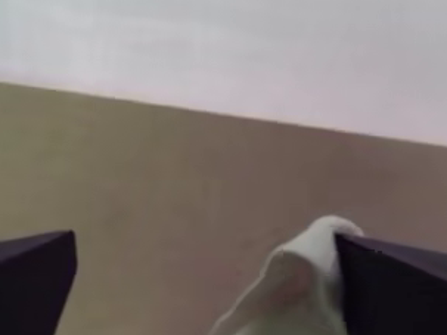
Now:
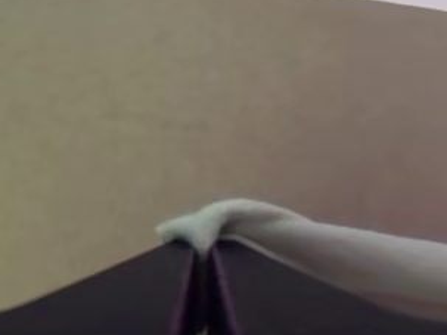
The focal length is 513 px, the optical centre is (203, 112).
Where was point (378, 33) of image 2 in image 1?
[424, 206]
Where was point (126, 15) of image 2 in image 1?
[60, 174]
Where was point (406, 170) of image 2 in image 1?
out of view
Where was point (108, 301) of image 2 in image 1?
on the gripper
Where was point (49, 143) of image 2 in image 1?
out of view
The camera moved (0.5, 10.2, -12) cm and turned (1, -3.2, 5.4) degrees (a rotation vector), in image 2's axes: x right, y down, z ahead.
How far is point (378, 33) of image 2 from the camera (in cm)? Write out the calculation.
Same point in image 1: (424, 206)
Lens distortion: too large to triangulate
Depth by eye ≈ 36.4 cm
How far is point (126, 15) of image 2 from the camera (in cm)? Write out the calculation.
Same point in image 1: (60, 174)
Lens distortion: too large to triangulate
Depth by eye ≈ 33.9 cm
